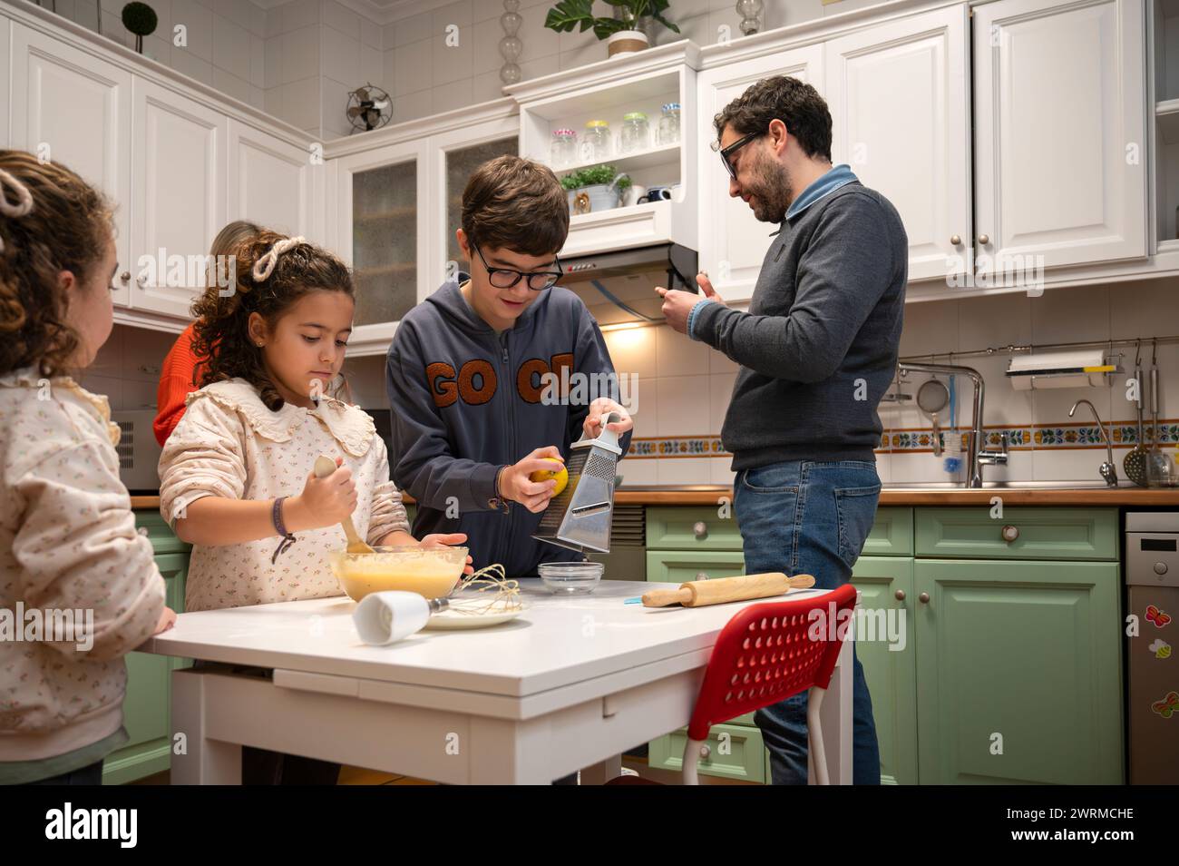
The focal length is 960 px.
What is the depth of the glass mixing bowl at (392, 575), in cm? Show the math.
Endpoints: (332, 571), (465, 566)
True span: about 15.5 cm
Apparent span = sqrt((465 - 332)^2 + (571 - 566)^2) = 133 px
Depth = focal length * true span / apparent span = 960 * 15.5 / 133 = 111.9 cm
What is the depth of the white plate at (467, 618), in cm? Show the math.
Endpoints: (429, 621), (519, 615)
True span: about 9.5 cm
Apparent span = sqrt((519 - 429)^2 + (621 - 615)^2) = 90 px
Depth = focal length * true span / apparent span = 960 * 9.5 / 90 = 101.3 cm
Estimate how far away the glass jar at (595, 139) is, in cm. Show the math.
Endpoints: (596, 120), (596, 162)
True span: about 14.6 cm
Apparent span = 162 - 120 = 42 px
Depth = focal length * true span / apparent span = 960 * 14.6 / 42 = 333.7 cm
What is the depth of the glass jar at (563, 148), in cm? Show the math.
Endpoints: (563, 128), (563, 169)
True span: about 14.4 cm
Apparent span = 169 - 128 = 41 px
Depth = focal length * true span / apparent span = 960 * 14.4 / 41 = 337.2 cm
